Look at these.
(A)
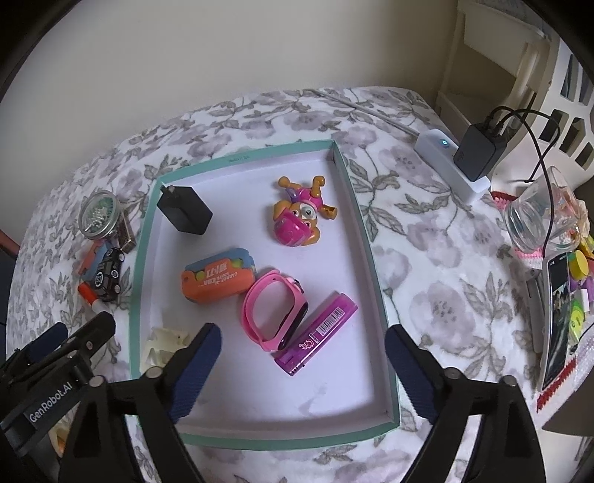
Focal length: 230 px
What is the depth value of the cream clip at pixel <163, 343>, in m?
0.17
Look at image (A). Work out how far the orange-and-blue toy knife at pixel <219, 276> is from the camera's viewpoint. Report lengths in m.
0.19
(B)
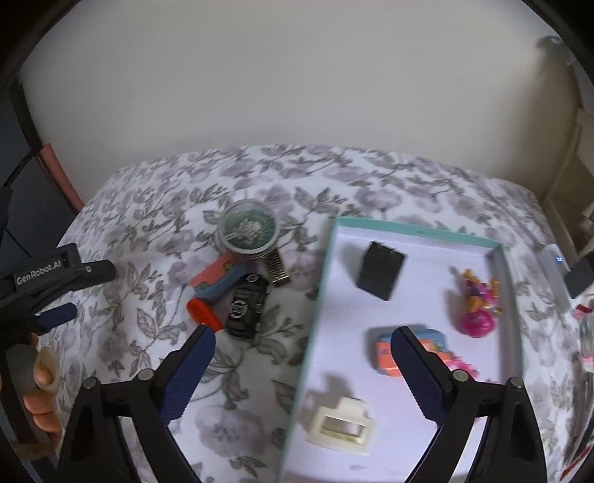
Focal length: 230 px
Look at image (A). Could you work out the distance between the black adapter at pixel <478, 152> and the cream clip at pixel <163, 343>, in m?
0.37
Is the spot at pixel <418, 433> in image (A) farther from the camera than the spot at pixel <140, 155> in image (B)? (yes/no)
No
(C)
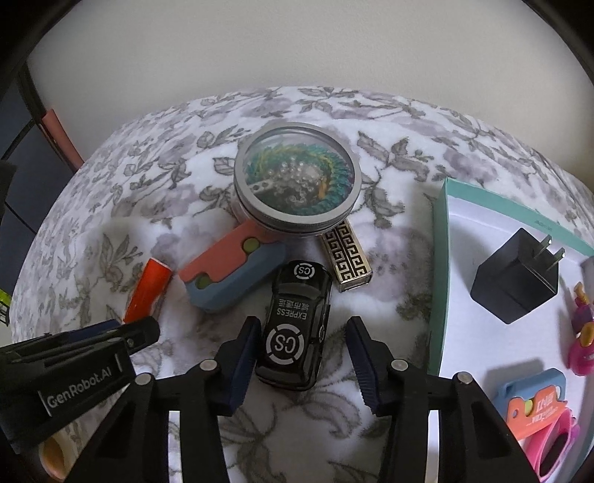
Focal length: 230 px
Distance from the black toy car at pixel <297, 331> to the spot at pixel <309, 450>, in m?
0.07
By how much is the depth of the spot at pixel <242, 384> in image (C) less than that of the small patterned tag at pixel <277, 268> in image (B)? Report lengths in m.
0.18
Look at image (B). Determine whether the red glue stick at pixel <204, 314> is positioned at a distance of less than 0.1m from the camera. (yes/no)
No
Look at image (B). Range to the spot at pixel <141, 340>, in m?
0.23
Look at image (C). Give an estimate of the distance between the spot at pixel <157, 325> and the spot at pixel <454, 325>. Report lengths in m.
0.19
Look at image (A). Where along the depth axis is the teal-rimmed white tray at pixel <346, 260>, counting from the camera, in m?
0.21
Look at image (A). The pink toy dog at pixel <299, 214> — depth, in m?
0.19
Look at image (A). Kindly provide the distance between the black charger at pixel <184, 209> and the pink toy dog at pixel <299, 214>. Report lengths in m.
0.11
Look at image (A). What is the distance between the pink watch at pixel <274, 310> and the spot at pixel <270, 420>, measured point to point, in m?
0.10
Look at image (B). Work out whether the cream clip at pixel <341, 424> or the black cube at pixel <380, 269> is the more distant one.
black cube
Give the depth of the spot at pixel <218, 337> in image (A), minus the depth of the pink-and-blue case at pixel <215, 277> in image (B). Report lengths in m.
-0.15
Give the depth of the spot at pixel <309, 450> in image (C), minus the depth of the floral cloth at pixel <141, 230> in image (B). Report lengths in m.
-0.26
